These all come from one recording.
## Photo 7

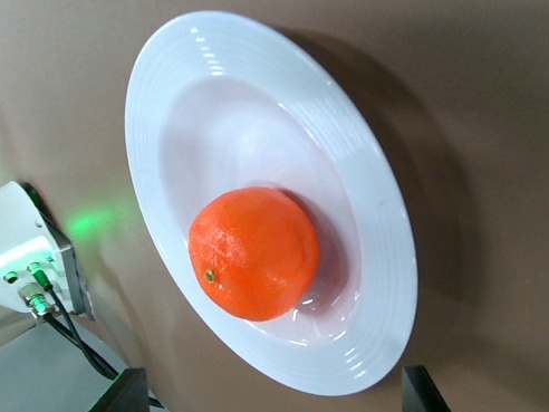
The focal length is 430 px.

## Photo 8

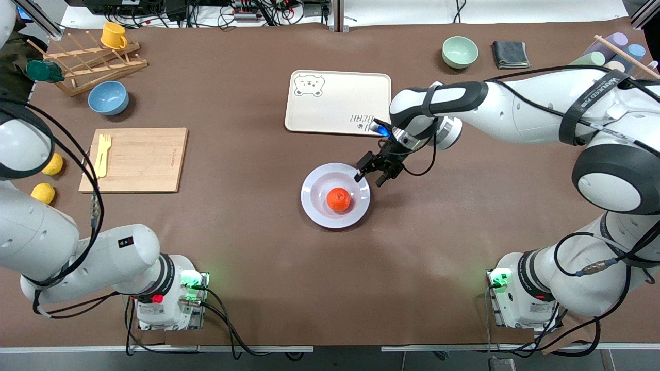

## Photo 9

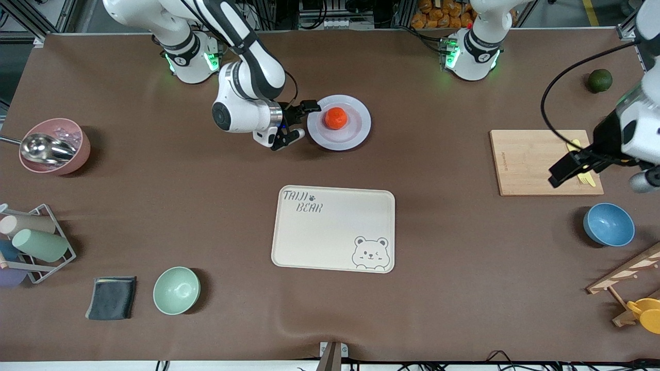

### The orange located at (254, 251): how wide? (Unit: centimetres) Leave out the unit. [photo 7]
7.1

